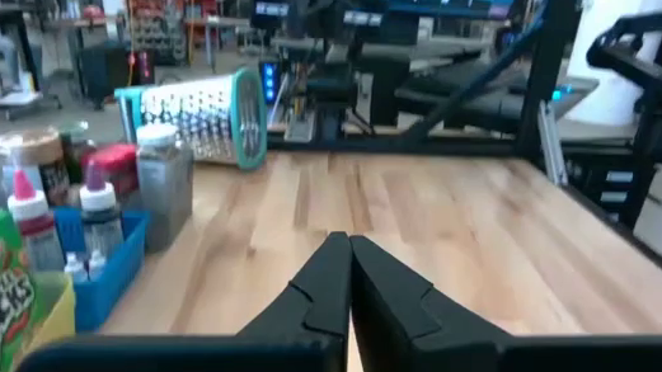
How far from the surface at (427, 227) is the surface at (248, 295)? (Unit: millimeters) 219
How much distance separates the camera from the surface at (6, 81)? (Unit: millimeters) 2992
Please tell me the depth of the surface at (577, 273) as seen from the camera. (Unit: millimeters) 409
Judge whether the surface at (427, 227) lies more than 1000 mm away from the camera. No.
